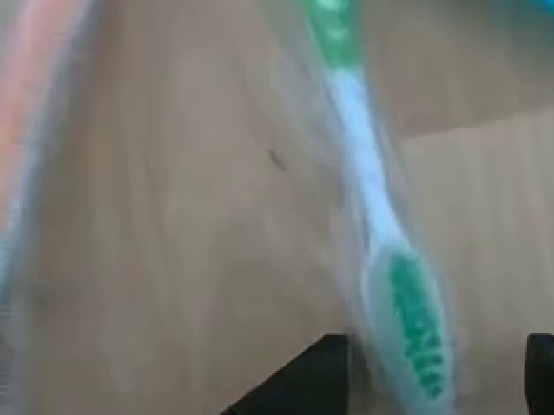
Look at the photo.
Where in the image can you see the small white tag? small white tag not found
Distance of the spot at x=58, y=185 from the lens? around 12.1 cm
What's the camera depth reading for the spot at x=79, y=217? around 11.9 cm
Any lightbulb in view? no
